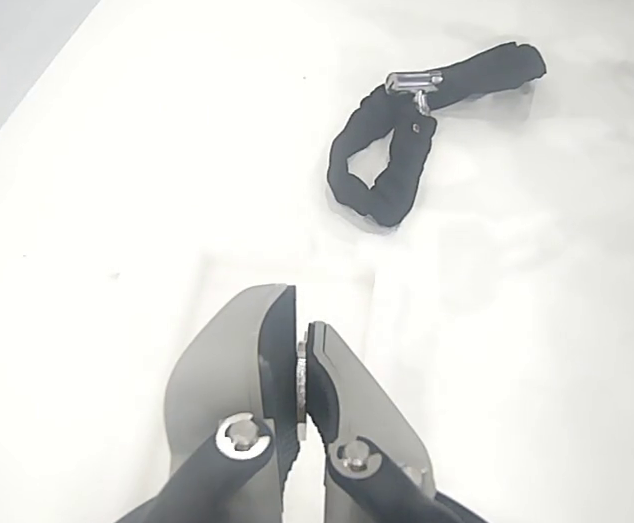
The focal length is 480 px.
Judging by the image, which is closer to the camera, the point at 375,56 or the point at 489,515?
the point at 489,515

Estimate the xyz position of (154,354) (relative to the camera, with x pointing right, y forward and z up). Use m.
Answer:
(-0.117, 0.338, -0.067)

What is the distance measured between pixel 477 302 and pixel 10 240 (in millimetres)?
380

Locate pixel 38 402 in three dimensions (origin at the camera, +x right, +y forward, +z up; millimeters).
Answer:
(-198, 322, -99)

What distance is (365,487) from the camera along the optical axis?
0.080 m

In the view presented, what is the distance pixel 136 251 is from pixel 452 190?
261 mm

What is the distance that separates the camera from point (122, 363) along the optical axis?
336 millimetres

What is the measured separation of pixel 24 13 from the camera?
1.755m

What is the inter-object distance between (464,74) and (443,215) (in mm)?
136

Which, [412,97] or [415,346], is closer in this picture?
[415,346]

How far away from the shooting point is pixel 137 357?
0.338 m

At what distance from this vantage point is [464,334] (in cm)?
33.6

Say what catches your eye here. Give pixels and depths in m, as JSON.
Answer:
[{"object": "foam block", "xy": [347, 295], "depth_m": 0.357}, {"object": "white bench", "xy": [15, 225], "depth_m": 0.405}]

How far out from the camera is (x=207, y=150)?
0.439m

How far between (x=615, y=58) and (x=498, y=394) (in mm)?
364

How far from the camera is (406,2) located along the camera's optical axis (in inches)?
20.94

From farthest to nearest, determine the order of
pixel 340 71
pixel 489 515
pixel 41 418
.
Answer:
pixel 340 71 > pixel 41 418 > pixel 489 515

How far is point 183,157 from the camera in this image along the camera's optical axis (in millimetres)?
436
